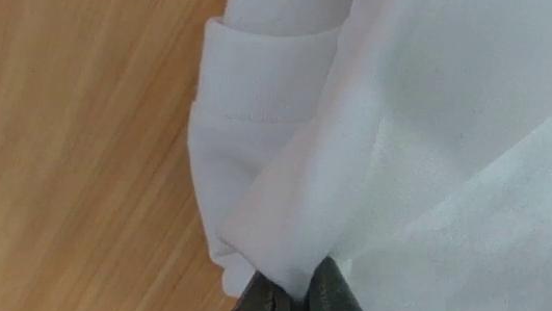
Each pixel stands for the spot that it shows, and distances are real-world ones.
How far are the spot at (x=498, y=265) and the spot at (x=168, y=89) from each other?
10.4 cm
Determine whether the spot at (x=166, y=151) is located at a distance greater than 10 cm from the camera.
yes
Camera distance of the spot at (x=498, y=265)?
16.9 cm
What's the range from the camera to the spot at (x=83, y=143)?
20.3 cm
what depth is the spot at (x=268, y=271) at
13.1 cm
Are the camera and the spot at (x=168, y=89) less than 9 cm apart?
no
